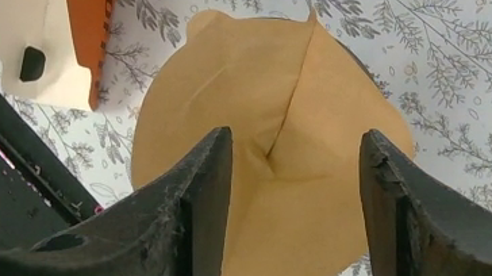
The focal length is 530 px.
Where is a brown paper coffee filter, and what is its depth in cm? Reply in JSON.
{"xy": [275, 80], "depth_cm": 24.0}
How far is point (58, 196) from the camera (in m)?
0.427
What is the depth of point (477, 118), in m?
0.436
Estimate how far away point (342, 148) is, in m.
0.242
